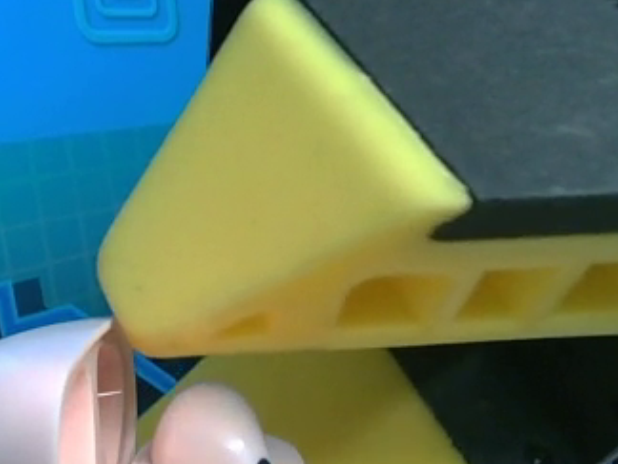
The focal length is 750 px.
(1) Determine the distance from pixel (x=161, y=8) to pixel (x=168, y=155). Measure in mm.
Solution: 652 mm
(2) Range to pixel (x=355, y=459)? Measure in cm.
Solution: 13.3 cm
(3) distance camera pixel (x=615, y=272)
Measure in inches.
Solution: 3.3 in
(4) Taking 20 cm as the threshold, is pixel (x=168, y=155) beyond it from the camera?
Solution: no
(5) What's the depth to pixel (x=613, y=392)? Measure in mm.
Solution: 131 mm
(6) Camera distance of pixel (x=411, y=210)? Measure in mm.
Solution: 64 mm
